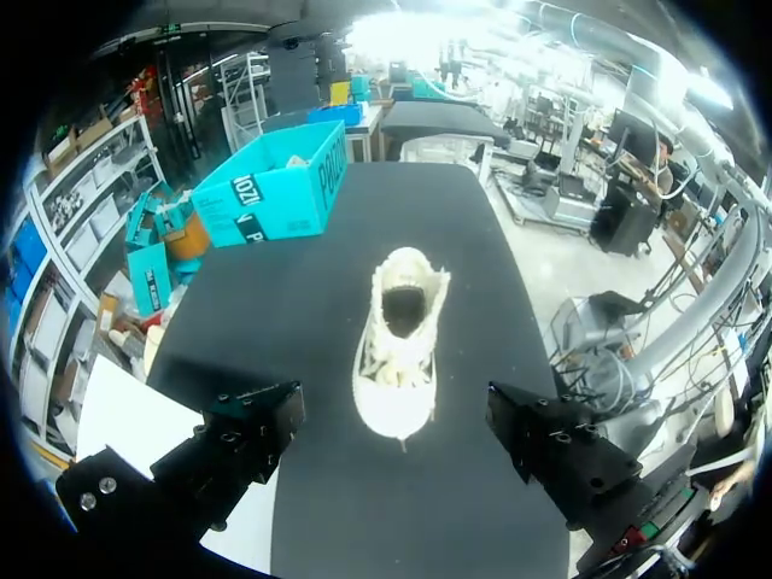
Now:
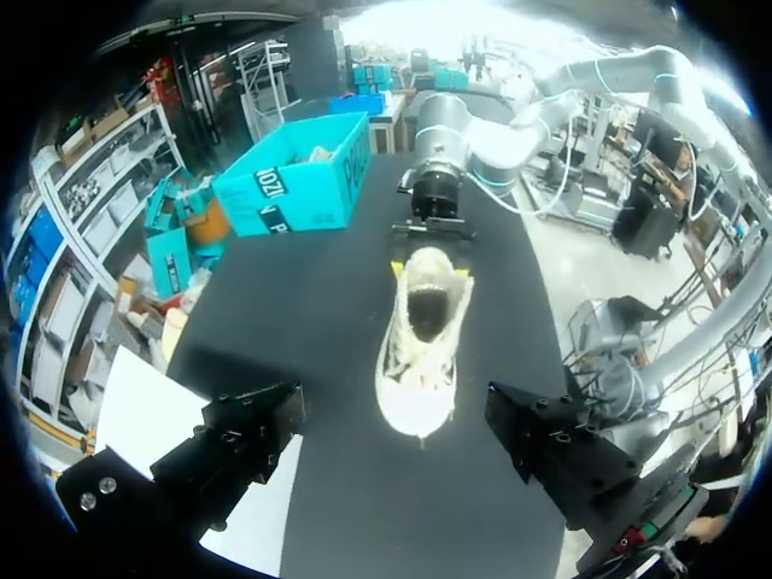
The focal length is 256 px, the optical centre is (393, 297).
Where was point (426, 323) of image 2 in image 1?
[402, 320]
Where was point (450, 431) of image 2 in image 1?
[433, 431]
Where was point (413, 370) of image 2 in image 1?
[388, 367]
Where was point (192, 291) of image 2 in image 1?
[172, 307]
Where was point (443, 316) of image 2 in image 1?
[419, 312]
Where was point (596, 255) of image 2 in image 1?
[575, 256]
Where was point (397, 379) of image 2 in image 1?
[373, 377]
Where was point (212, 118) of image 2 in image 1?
[193, 132]
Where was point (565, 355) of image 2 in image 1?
[550, 354]
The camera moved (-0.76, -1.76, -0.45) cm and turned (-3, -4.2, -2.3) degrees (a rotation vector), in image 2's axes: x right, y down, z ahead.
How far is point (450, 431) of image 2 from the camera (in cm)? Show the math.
Match in image 1: (433, 431)
Lens distortion: too large to triangulate
Depth by eye ≈ 28.1 cm
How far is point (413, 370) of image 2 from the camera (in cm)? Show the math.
Match in image 1: (388, 367)
Lens distortion: small
Corrected for the turn = (388, 367) rotated by (3, 4.2, 2.3) degrees = (404, 353)
Shift in y = 353 - 370 = -17 px
Pixels from centre = 353 - 297 = 56 px
Depth = (focal length * move down - pixels from centre * move ahead) / shift = (256 * (-1.76) - 56 * (-0.45)) / (-17) = (-450.56 - (-25.2)) / (-17) = -425.36 / (-17) = 25.0 cm
